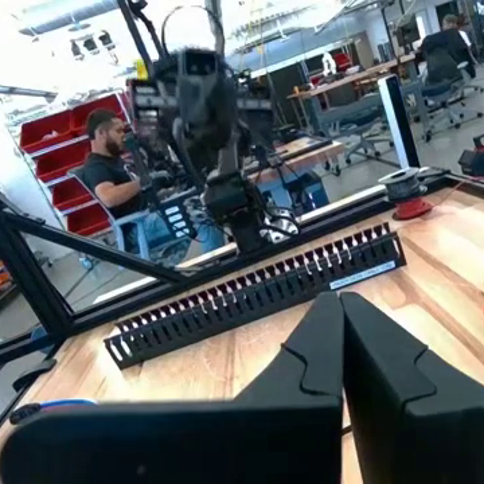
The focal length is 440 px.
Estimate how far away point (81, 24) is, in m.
4.47
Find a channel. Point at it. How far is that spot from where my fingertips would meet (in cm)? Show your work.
Where the fingertips would meet: pixel (349, 315), depth ≈ 10.9 cm
Channel: pixel (269, 291), depth ≈ 55.7 cm
Ahead = object depth - fingertip depth = 55.7 - 10.9 = 44.8 cm
Right of the fingertips ≈ -5.8 cm
Down from the fingertips ≈ 4.5 cm
Total distance = √(ahead² + right² + down²) = √(44.8² + (-5.8)² + 4.5²) = 45.4 cm
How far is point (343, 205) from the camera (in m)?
0.82
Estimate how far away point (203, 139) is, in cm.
59.7
